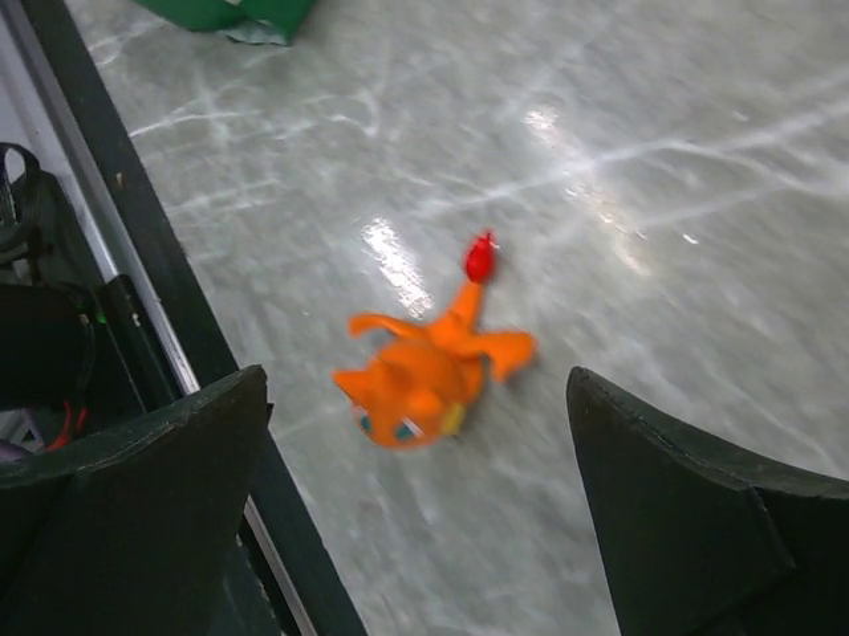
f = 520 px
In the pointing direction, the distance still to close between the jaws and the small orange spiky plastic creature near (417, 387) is 1 cm.
